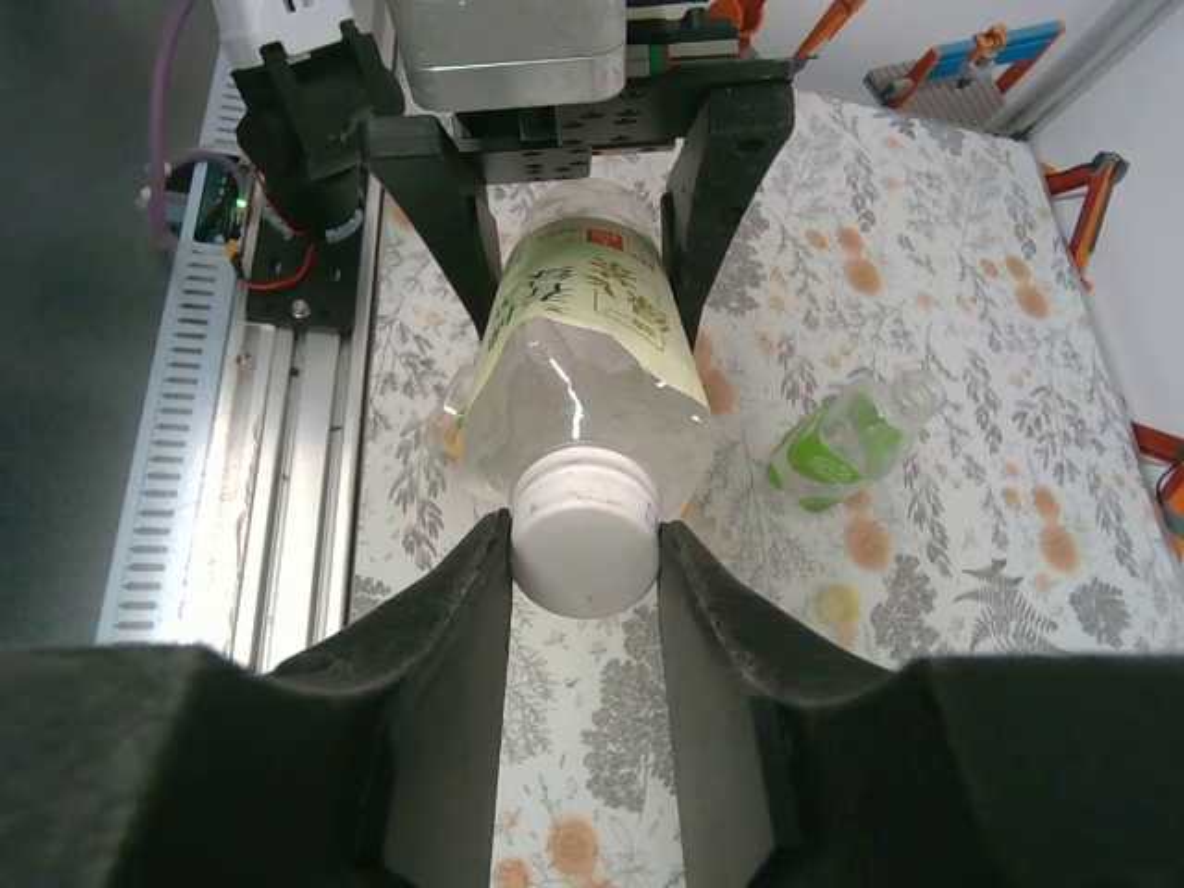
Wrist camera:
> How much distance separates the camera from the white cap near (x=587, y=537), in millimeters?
The white cap near (x=587, y=537) sits about 139 mm away.
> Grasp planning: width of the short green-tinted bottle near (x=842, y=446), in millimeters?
Something like 63 mm.
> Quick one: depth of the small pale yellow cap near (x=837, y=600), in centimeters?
54.0 cm.
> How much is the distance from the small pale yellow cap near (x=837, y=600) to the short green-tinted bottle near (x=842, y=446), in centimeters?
Estimated: 13.8 cm.
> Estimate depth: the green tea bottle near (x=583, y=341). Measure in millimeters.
Estimated at 166 mm.
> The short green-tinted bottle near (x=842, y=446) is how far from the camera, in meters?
0.465 m or so.
